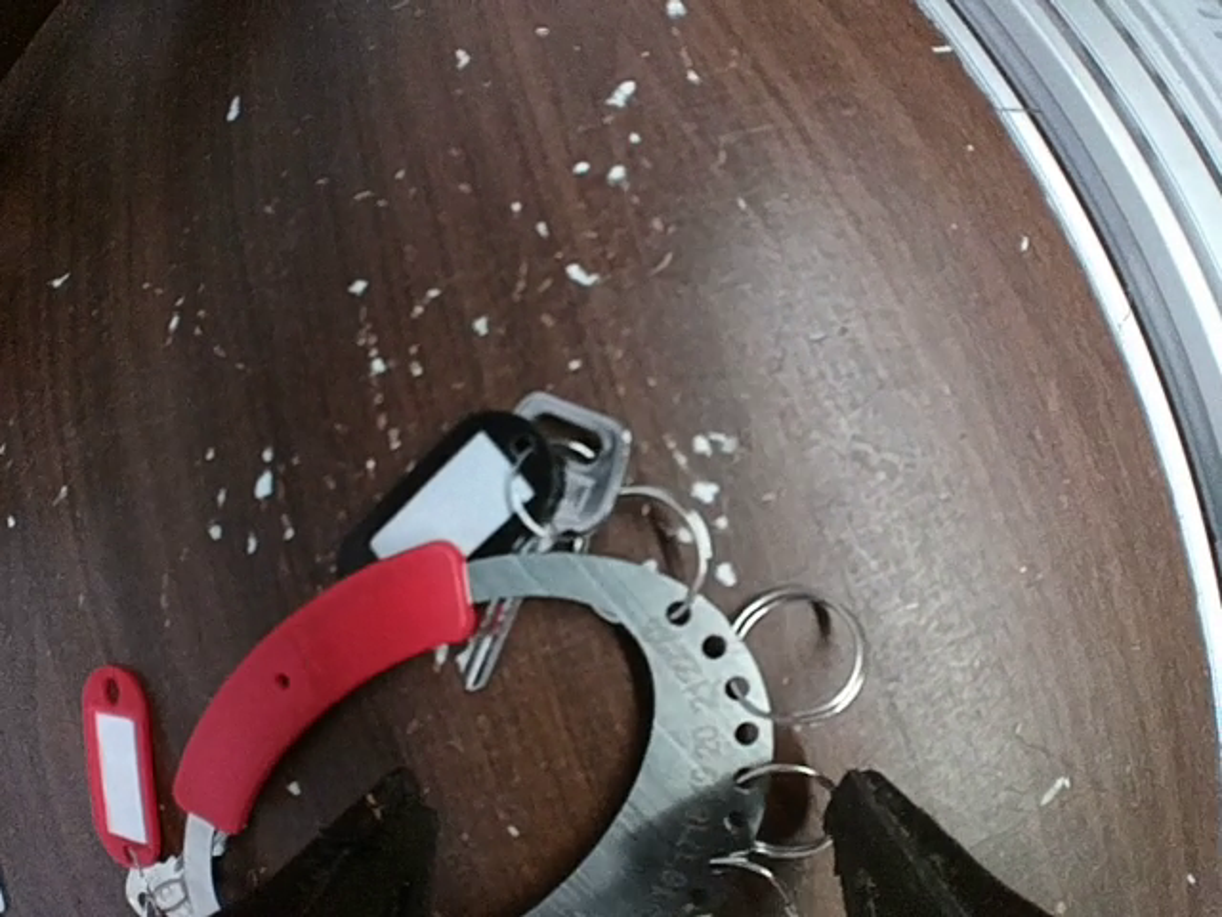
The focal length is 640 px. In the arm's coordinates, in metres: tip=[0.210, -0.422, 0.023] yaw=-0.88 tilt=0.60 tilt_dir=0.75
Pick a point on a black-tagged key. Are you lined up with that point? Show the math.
Black-tagged key: at (451, 497)
Spot straight below the gripper: (639, 783)
Error right in the image ≈ -0.032 m
Error up in the image ≈ 0.050 m
Image right, in the arm's axes = (cos(yaw), sin(yaw)) = (cos(-0.88), sin(-0.88)) = (0.637, -0.771)
Image up, in the arm's axes = (-sin(yaw), cos(yaw)) = (0.771, 0.637)
Move = error right × image right + error up × image up = -0.032 × (0.637, -0.771) + 0.050 × (0.771, 0.637) = (0.018, 0.057) m
Goal = tip + move = (0.210, -0.422) + (0.018, 0.057) = (0.228, -0.365) m
Length of the move = √(0.018² + 0.057²) = 0.060 m
Lined up (within 0.02 m)? 0.060 ≥ 0.02, so no
